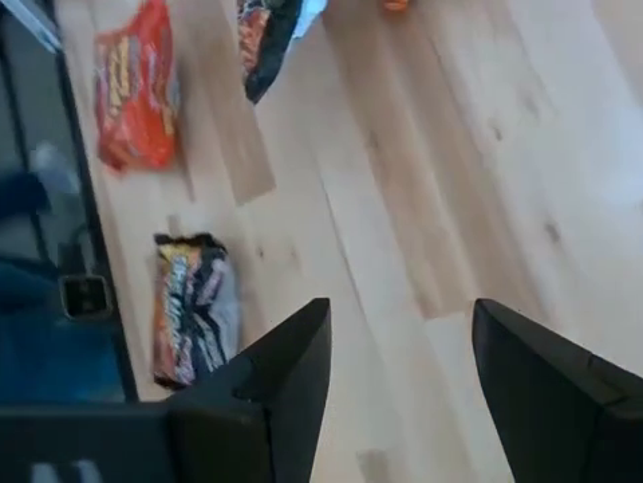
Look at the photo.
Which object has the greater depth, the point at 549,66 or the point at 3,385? The point at 3,385.
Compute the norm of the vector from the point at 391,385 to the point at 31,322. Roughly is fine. 74 cm.
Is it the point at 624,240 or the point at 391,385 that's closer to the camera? The point at 624,240.
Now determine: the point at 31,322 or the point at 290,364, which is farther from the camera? The point at 31,322.
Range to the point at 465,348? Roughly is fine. 29 cm.
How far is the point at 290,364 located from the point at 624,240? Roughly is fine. 26 cm.
